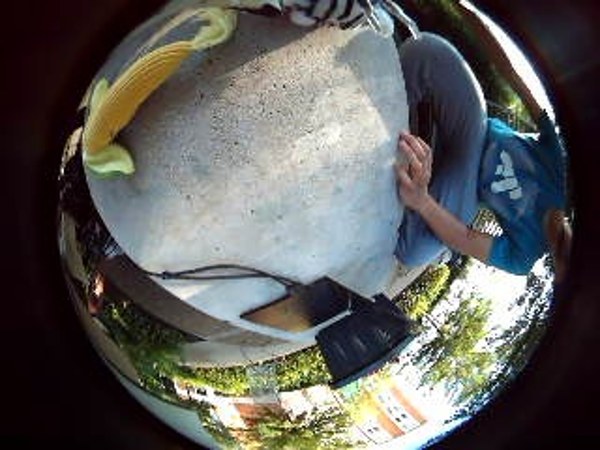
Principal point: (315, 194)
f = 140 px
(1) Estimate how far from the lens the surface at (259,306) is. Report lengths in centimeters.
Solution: ~29.0 centimeters.
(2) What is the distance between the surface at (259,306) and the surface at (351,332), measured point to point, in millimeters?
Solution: ~535 millimeters.
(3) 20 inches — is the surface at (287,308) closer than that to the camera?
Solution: Yep.
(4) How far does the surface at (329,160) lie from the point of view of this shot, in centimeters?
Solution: ~18.9 centimeters.
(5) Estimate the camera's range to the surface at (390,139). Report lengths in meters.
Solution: ~0.221 meters.
